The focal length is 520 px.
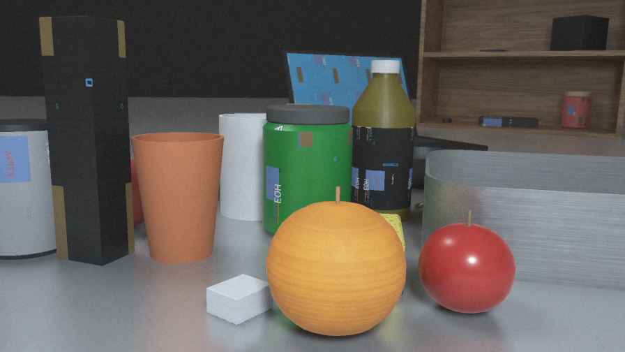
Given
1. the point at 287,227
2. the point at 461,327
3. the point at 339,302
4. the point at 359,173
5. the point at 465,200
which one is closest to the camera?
the point at 339,302

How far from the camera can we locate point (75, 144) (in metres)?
0.404

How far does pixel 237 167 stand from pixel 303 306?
0.289 m

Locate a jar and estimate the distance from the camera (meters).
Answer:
(304, 158), 0.466 meters

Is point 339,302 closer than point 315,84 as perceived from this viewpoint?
Yes

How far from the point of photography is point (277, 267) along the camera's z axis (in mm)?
290

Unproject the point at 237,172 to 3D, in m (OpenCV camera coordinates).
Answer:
(-0.079, -0.004, 0.549)

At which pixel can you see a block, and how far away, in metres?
[239,299], 0.318 metres

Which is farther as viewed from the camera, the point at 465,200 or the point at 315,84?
the point at 315,84

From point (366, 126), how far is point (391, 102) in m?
0.036

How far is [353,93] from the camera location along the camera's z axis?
4.169 feet

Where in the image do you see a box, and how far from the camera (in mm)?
(88,137), 398 mm

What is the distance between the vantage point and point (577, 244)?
1.261ft

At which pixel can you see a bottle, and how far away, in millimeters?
[383,143], 536 millimeters

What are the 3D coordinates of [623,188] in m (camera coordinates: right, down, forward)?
(0.340, 0.014, 0.571)

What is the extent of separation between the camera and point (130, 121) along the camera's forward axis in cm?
176.7

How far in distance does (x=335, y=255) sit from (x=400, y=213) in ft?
0.959

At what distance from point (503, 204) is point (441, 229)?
0.075 meters

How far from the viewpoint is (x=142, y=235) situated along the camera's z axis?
0.497m

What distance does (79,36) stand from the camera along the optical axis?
38.5 cm

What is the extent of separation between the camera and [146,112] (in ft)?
7.191
